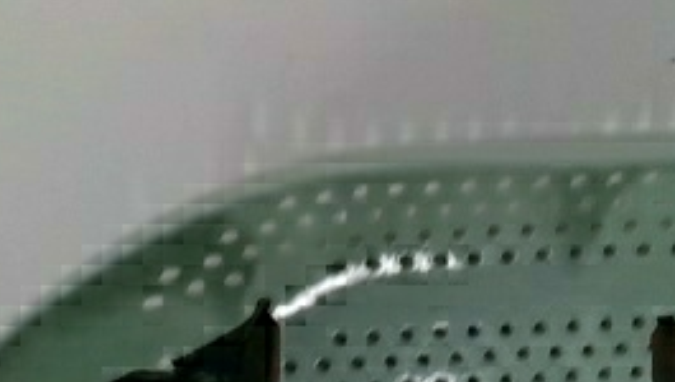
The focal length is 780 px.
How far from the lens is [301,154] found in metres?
0.199

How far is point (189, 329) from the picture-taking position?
200mm

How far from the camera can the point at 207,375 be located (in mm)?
124

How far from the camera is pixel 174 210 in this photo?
7.74 inches

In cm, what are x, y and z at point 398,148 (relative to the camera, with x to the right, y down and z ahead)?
(1.6, -1.1, 20.3)

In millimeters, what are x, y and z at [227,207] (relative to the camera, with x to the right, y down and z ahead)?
(-28, 4, 198)

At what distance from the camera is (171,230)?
0.197m

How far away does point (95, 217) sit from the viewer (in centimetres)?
19.4

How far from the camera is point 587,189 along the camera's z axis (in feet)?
0.687

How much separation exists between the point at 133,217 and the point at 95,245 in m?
0.012

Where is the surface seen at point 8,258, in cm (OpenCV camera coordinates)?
(-8.1, 1.7, 19.2)

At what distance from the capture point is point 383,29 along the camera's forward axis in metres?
0.200

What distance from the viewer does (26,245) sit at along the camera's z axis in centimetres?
19.3
